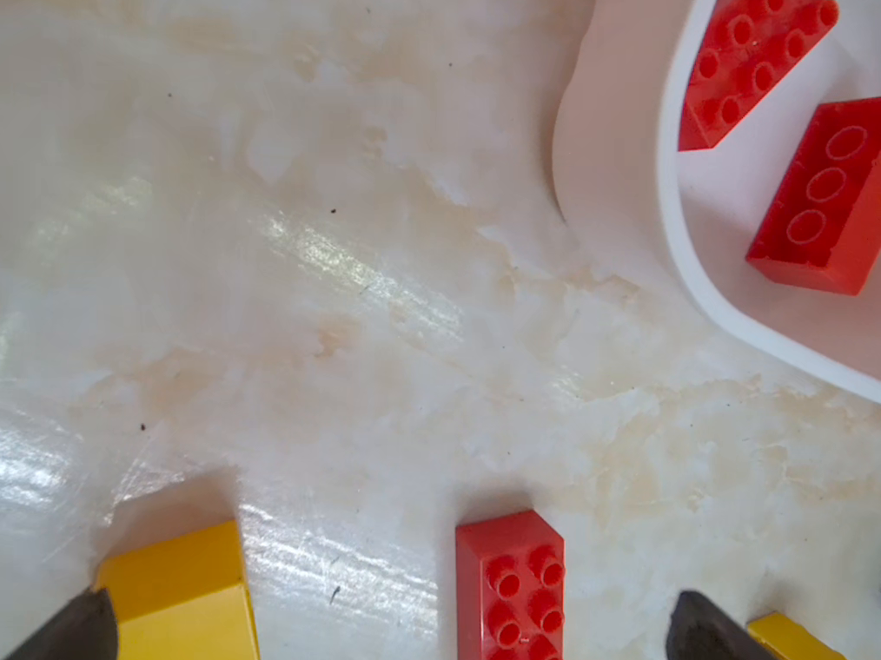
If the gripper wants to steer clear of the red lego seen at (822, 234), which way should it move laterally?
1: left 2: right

1: left

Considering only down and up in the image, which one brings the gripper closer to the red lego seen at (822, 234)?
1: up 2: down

1: up

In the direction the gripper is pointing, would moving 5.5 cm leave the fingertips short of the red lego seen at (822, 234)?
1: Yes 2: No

1: Yes

